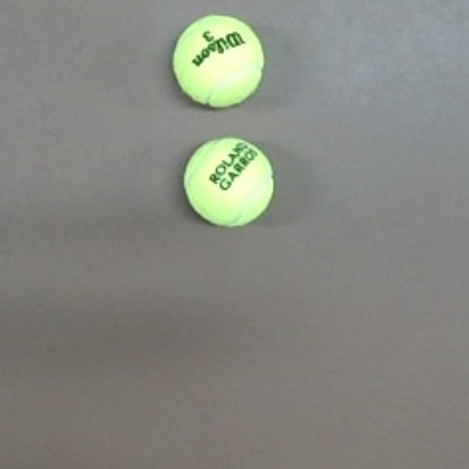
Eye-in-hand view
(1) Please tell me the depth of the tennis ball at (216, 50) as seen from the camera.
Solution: Its depth is about 55.9 cm.
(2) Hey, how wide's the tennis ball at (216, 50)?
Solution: It measures about 6.6 cm.
